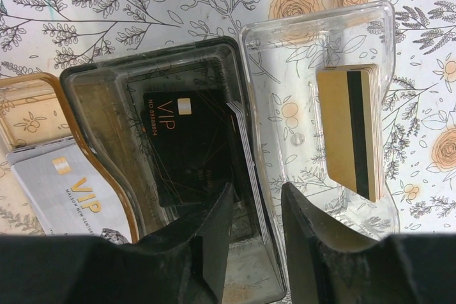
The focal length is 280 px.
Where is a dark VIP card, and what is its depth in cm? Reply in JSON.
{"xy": [184, 115], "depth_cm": 18.9}
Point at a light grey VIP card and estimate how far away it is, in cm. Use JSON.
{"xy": [73, 198], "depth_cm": 18.9}
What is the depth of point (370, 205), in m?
0.249
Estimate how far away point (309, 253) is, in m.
0.068
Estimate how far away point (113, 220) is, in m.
0.199
